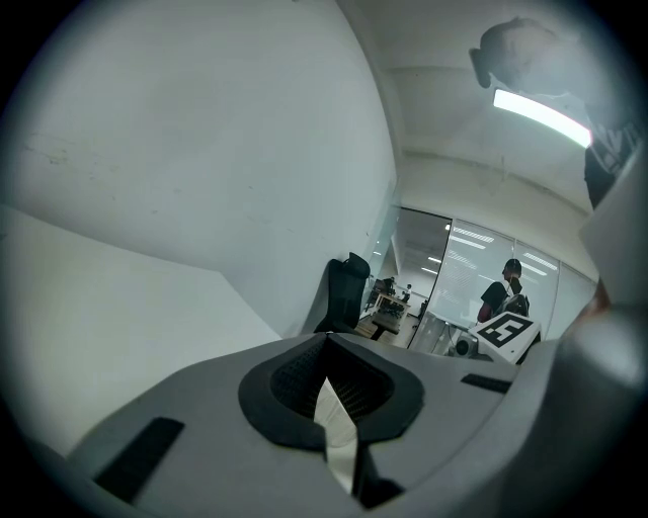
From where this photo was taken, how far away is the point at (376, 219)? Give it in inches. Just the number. 68.1
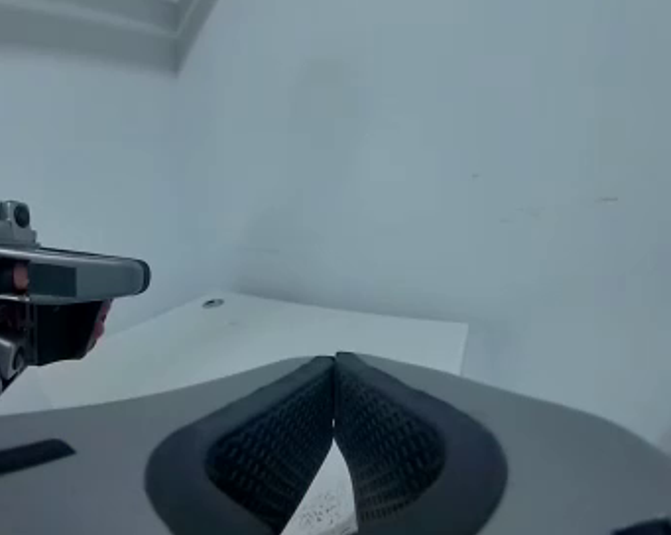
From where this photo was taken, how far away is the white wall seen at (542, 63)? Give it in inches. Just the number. 17.4
